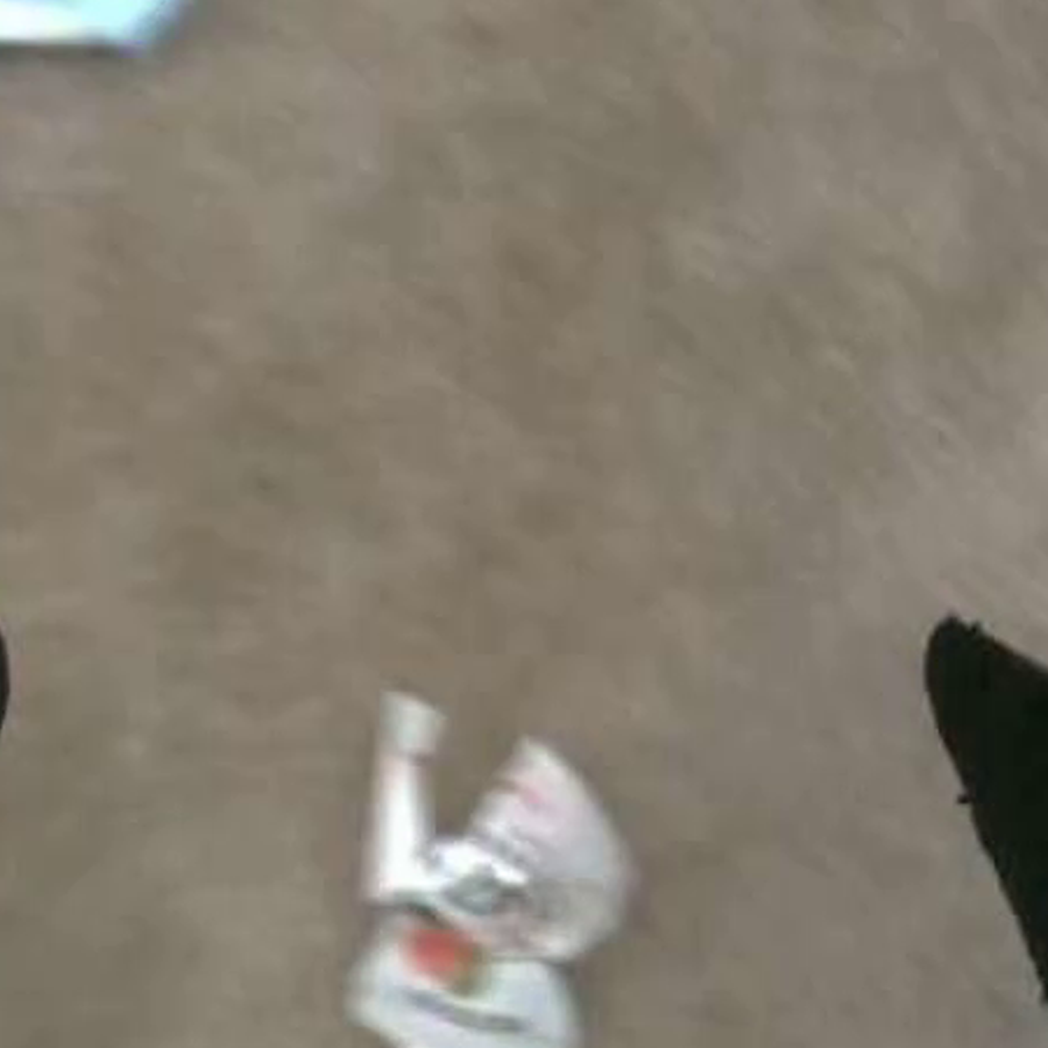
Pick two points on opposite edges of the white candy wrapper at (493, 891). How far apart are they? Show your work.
True size ≈ 7.3 cm
Edges: (366, 878), (626, 906)
Size in pixels = √((626 − 366)² + (906 − 878)²) = 262 px
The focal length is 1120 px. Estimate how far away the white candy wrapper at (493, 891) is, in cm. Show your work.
Distance from the camera = focal length × true size ÷ size in pixels = 1120 × 7.3 ÷ 262 = 31.2 cm
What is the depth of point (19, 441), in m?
0.369
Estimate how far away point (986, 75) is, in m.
0.333
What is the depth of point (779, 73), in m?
0.345
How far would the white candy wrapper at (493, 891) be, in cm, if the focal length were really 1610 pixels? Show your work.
Distance from the camera = focal length × true size ÷ size in pixels = 1610 × 7.3 ÷ 262 = 44.9 cm
